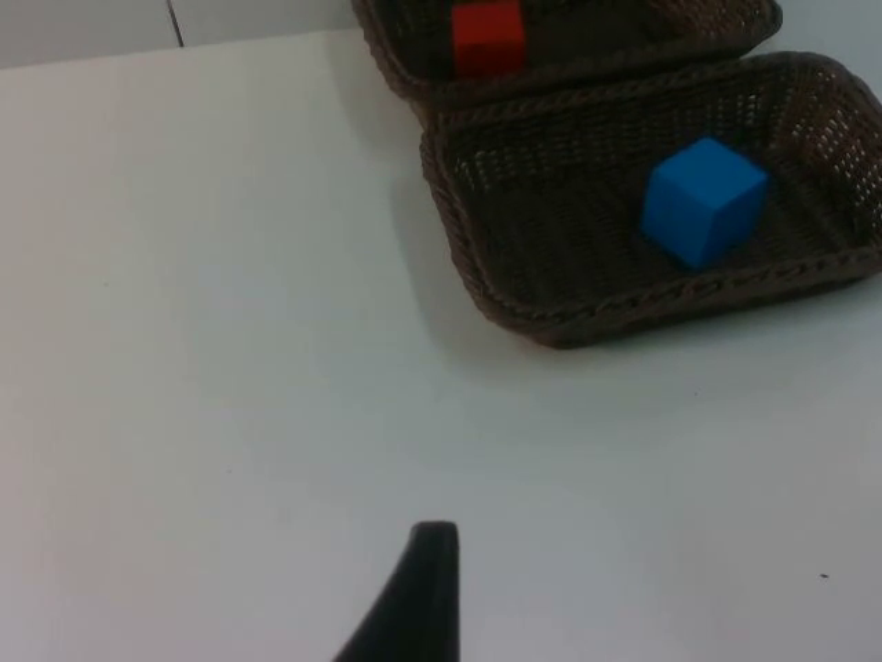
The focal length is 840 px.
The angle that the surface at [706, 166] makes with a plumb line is 90°.
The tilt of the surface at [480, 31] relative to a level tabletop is 4°.
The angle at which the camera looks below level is 49°.
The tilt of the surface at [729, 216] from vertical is 0°.
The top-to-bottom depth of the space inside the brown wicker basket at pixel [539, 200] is 0.051 metres.
